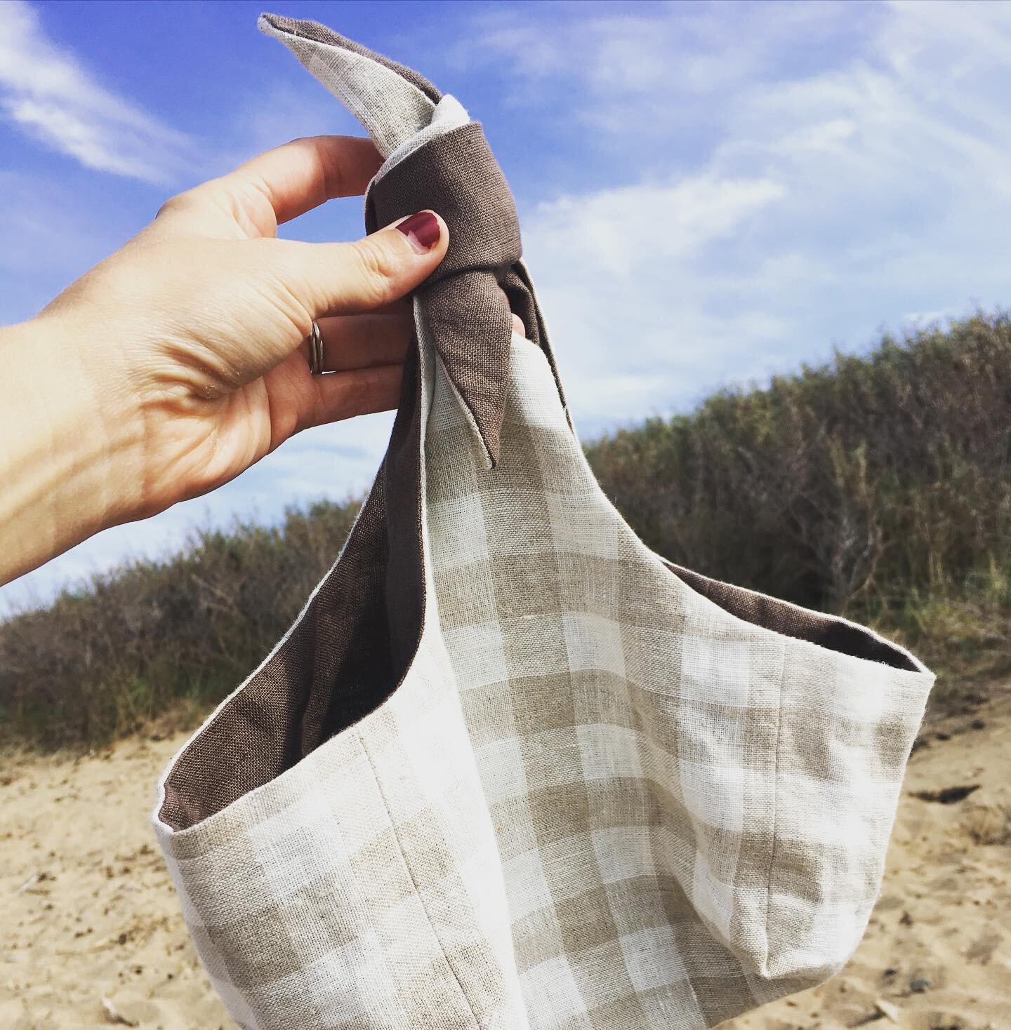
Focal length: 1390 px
- The fabric knot — depth? [mm]
= 422
